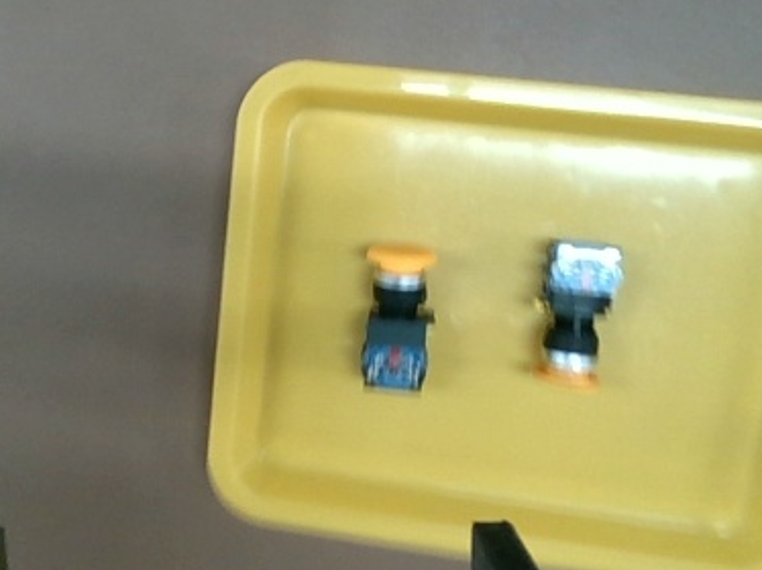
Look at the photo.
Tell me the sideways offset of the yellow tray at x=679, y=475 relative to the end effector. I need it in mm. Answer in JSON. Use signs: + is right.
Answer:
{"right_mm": 235}
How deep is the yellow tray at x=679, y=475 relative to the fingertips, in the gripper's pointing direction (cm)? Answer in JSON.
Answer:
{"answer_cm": 27.2}
